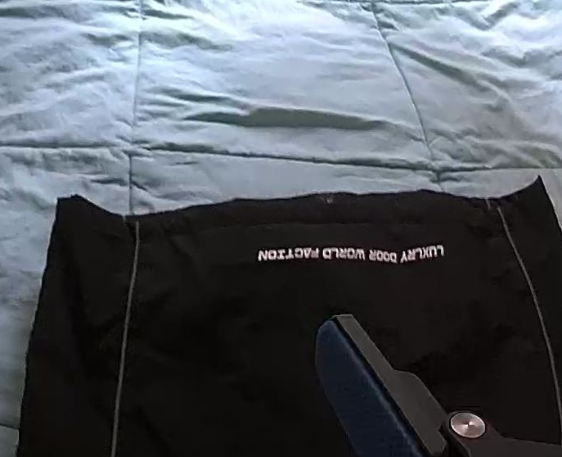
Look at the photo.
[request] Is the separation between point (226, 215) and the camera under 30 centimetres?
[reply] No.
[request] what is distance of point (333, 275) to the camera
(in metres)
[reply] 0.422 metres.
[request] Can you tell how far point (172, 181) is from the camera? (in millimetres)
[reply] 545 millimetres.
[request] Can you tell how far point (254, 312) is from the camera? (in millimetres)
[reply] 420 millimetres.
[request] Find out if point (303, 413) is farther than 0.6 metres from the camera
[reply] No.
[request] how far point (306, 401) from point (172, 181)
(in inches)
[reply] 11.2 inches.
